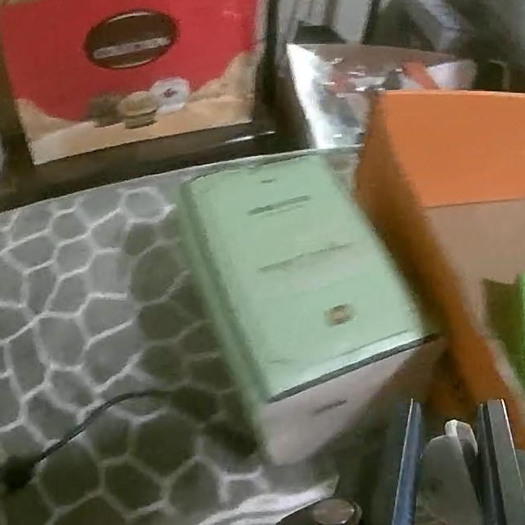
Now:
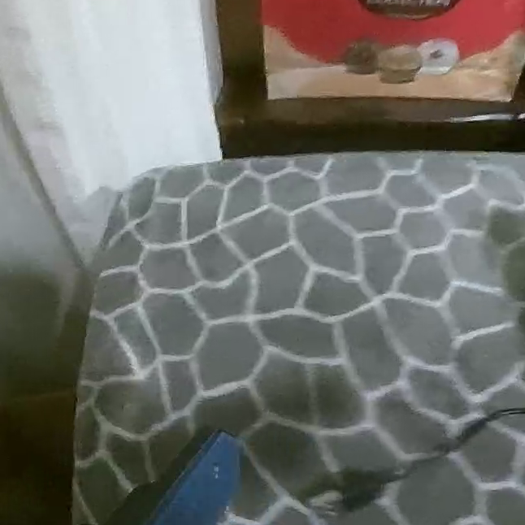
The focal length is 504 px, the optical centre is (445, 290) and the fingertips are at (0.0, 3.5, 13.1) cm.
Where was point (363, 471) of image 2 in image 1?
[18, 458]
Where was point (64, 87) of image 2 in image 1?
out of view
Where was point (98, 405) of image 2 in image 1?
out of view
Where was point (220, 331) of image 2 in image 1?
out of view
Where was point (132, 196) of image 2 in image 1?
out of view
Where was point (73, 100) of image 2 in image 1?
out of view
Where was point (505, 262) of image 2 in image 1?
[134, 270]
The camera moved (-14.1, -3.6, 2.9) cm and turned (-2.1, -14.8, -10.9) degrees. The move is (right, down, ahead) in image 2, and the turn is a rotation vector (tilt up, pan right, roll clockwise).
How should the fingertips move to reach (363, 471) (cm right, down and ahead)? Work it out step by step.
Same point in image 1: (18, 458)
Lens distortion: too large to triangulate
Depth by eye: about 20.1 cm
Right of the camera: about -3.5 cm
Down from the camera: about 7.7 cm
Offset = (right, down, depth) - fingertips = (-3.5, 7.7, 20.1) - (0.0, 3.5, 13.1) = (-3.5, 4.2, 7.0) cm
If I closed now, would that point be between the fingertips? no
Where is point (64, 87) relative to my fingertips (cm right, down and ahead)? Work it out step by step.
Same point in image 1: out of view, so can't triangulate
Depth by eye: about 19.9 cm
Right of the camera: about -20.8 cm
Down from the camera: about -11.0 cm
Offset = (right, down, depth) - fingertips = (-20.8, -11.0, 19.9) - (0.0, 3.5, 13.1) = (-20.8, -14.5, 6.8) cm
If I closed now, would that point be between the fingertips? no
